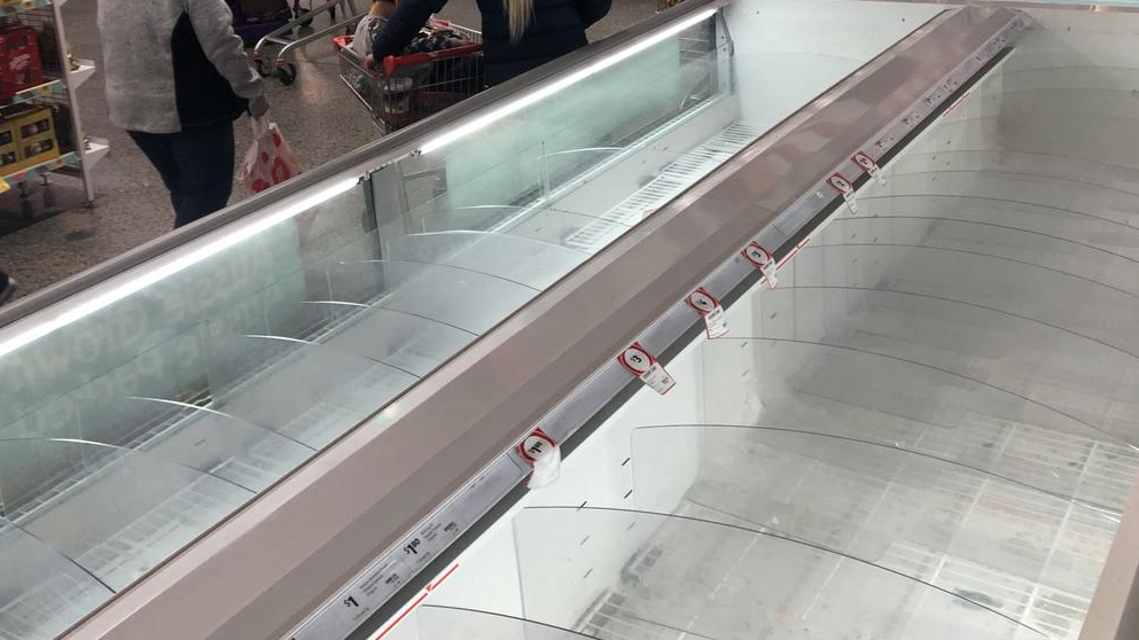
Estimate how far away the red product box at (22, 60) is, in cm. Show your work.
Edges: (19, 27), (26, 89)
True span ≈ 24.3 cm
Apparent span = √((26 − 19)² + (89 − 27)²) = 62 px
Focal length ≈ 1220 px
Depth = focal length × true span ÷ apparent span = 1220 × 24.3 ÷ 62 = 478.2 cm
